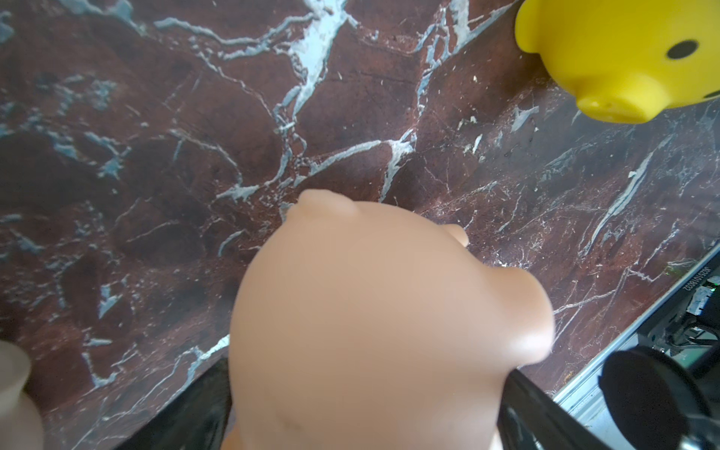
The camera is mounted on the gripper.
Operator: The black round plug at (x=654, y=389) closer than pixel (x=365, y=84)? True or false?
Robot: True.
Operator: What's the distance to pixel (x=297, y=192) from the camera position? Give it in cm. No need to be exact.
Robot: That's 14 centimeters.
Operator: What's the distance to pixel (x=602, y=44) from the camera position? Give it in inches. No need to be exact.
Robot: Around 4 inches.
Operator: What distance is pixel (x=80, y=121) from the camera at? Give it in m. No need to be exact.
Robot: Roughly 0.10 meters.
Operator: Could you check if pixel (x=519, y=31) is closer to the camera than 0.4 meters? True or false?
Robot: True.
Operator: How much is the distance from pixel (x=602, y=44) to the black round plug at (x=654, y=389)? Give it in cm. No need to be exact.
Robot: ~13 centimeters
